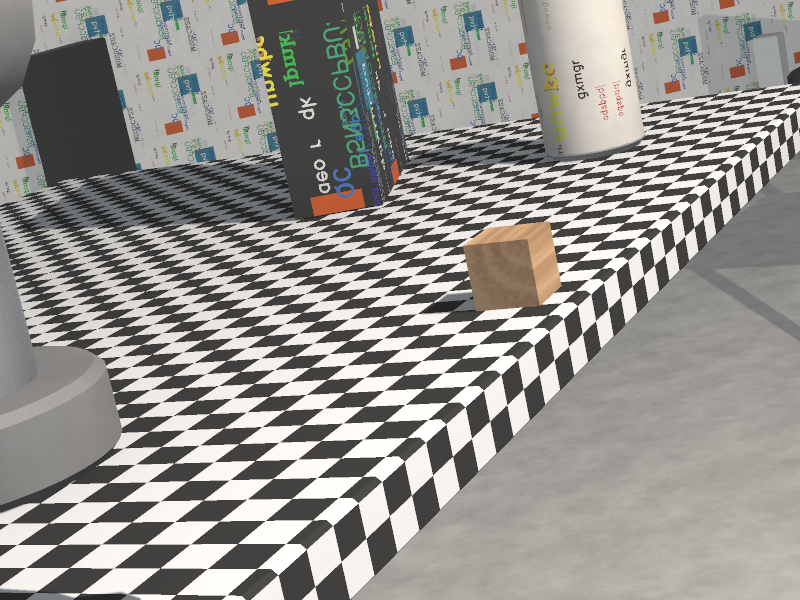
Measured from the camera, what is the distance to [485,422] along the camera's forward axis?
2.110ft

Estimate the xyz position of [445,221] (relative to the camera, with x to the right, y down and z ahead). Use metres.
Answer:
(0.027, -0.046, 0.972)

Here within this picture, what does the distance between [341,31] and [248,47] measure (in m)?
3.004

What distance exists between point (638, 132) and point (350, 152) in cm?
18.8

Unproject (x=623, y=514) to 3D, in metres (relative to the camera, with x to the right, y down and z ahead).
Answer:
(0.293, 0.281, 2.181)

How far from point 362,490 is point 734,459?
1.803 meters

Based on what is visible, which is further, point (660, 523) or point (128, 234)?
point (660, 523)

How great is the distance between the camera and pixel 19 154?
3926mm

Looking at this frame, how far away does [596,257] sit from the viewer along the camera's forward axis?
810 millimetres

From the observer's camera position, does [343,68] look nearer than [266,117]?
Yes

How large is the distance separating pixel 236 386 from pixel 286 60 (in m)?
0.382

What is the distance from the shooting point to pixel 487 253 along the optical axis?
745 millimetres

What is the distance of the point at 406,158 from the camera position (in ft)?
3.960

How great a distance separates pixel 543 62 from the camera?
106.8 cm

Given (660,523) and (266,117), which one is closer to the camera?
(660,523)

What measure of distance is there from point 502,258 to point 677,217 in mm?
163

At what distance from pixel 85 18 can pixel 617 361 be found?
1.713 meters

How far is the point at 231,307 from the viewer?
866mm

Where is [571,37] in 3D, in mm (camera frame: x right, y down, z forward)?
(108, -166, 1053)

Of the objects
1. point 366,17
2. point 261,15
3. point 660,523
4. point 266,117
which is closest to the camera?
point 261,15

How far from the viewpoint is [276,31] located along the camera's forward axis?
3.422 ft

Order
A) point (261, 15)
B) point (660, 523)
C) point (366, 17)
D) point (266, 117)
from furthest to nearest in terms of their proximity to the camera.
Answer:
1. point (266, 117)
2. point (660, 523)
3. point (366, 17)
4. point (261, 15)

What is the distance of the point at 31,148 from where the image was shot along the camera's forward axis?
12.891ft
